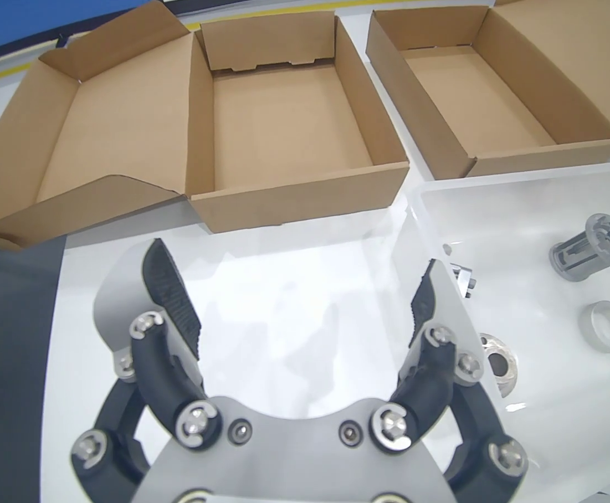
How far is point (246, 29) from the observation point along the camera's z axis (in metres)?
0.362

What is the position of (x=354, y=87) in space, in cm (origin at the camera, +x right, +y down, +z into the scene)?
(6.7, -22.0, 35.7)

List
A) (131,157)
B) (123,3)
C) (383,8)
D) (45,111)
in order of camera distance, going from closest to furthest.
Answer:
(131,157) → (45,111) → (383,8) → (123,3)

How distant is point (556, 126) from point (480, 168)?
19.1 centimetres

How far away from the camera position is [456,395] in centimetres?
8.4

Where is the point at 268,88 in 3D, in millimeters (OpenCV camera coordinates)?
(-55, -249, 394)

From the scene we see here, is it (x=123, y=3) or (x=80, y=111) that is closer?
(x=80, y=111)

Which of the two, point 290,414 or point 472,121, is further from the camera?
point 472,121

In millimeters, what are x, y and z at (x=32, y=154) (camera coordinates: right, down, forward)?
(-337, -121, 281)

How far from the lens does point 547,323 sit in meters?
0.261

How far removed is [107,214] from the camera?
9.01 inches

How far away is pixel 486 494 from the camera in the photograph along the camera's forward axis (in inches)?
2.38

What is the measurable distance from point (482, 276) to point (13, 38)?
126.5 cm

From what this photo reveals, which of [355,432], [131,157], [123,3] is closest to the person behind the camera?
[355,432]

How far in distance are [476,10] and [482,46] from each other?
0.183ft

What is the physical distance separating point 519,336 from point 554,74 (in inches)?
13.55

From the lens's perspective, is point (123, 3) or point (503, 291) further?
point (123, 3)

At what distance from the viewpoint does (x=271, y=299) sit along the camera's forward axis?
26.2 centimetres

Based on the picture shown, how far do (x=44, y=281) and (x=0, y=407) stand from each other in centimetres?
12.9

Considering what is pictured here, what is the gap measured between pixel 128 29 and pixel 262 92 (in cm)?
20.7

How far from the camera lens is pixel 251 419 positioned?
2.45 inches

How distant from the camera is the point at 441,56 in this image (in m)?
0.444

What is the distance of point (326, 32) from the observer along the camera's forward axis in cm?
38.5
